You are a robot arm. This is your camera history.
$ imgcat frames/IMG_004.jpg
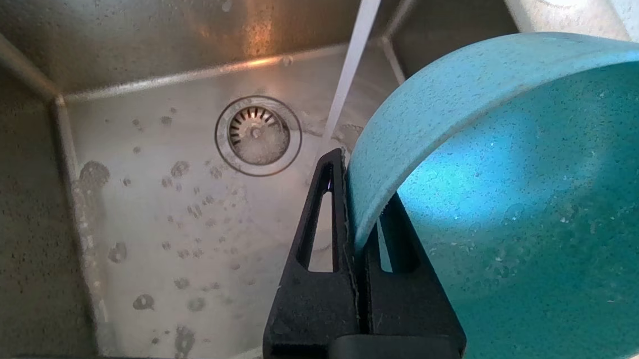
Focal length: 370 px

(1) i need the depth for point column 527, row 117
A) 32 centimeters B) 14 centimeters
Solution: B
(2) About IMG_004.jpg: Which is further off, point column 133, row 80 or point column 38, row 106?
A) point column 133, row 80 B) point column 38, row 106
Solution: A
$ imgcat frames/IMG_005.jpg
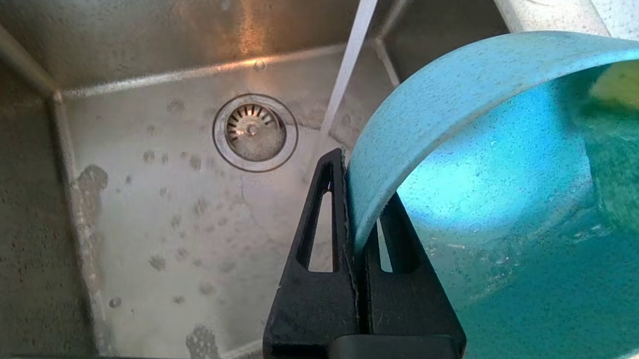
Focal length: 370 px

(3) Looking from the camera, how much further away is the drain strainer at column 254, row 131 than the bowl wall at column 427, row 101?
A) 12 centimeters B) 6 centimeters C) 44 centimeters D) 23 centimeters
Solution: C
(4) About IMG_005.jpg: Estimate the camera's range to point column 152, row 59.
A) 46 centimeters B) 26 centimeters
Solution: A
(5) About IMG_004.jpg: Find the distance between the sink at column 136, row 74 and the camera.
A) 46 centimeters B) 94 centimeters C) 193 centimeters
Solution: A
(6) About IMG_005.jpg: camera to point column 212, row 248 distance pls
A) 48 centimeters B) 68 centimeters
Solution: A
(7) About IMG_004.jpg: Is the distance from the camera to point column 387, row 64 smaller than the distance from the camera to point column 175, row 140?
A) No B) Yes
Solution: A
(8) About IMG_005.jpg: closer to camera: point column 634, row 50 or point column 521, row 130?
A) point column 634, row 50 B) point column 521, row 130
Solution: A
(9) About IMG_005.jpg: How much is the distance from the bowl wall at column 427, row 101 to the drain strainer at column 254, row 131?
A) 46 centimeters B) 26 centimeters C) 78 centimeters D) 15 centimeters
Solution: A
